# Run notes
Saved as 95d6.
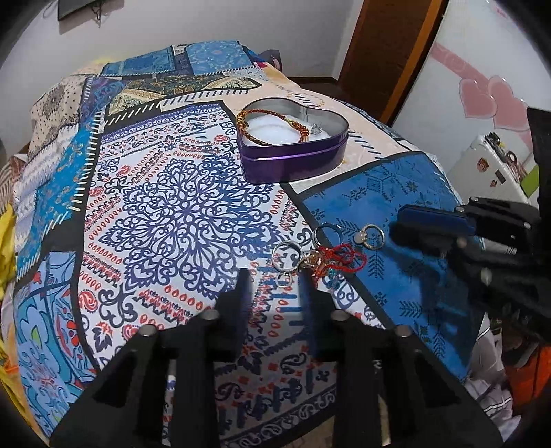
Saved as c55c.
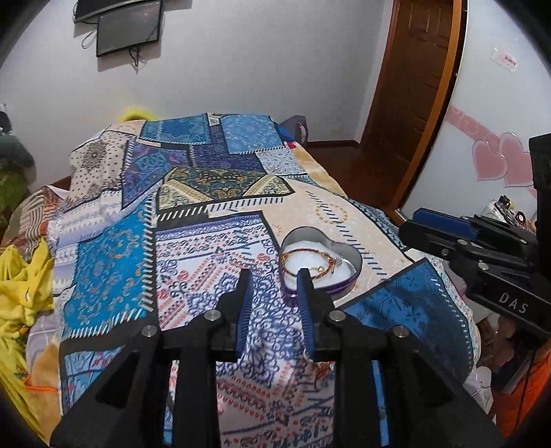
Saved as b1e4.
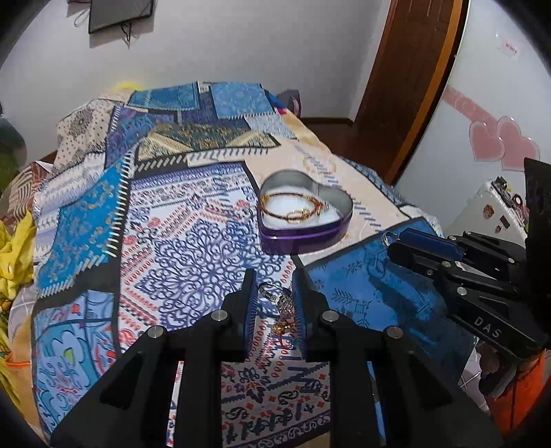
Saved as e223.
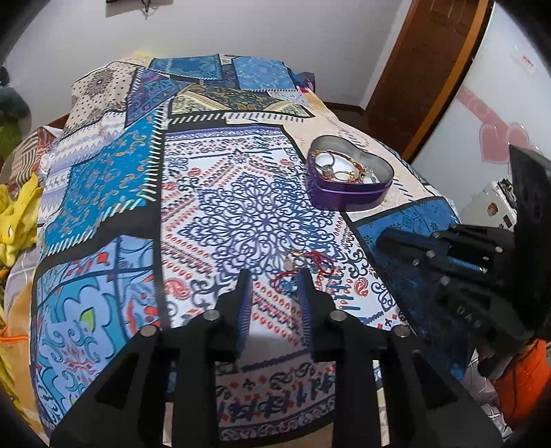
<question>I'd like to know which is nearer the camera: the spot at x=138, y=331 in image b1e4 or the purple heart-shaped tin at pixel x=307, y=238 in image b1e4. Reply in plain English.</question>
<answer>The spot at x=138, y=331 in image b1e4, it seems.</answer>
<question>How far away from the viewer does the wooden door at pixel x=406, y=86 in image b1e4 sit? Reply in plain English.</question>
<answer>Depth: 1.275 meters.</answer>
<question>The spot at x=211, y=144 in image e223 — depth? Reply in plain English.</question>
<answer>About 0.246 meters.</answer>
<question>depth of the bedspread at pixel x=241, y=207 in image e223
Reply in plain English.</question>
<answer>Approximately 0.193 meters.</answer>
